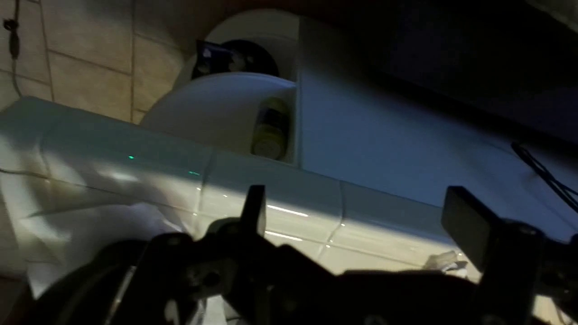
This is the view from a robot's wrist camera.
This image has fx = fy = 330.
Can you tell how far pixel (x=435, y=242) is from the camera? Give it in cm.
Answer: 38.1 cm
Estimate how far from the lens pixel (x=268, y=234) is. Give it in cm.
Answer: 37.9 cm
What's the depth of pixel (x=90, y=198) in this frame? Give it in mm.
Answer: 348 mm
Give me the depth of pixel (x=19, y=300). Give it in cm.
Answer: 205.3 cm
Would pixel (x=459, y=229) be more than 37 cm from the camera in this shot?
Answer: no
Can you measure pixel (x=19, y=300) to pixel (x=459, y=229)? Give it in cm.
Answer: 271.7 cm
